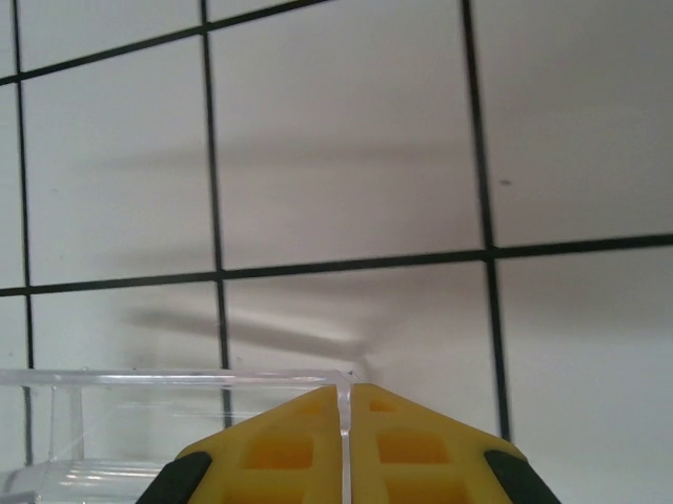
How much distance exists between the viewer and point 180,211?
0.17 m

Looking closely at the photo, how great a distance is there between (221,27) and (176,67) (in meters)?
0.03

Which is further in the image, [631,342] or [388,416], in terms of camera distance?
[631,342]

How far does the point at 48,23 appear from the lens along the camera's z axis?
0.618ft

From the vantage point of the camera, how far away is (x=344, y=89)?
0.15 metres

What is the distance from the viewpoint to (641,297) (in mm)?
124

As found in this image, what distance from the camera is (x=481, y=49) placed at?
13.7cm

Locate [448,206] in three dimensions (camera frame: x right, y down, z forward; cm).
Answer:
(3.8, -1.7, 13.9)

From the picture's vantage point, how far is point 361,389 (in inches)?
3.40

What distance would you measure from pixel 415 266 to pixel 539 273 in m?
0.04

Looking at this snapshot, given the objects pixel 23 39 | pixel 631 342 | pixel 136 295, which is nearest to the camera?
pixel 631 342

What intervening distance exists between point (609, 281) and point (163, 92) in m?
0.18

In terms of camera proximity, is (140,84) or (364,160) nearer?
(364,160)

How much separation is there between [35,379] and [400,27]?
20.8 cm

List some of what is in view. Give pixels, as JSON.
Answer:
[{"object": "clear stand", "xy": [127, 420]}]

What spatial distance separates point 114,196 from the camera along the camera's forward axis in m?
0.18

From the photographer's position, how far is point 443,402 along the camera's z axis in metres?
0.14

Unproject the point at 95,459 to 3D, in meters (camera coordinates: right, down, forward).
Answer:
(-0.100, 0.084, 0.170)
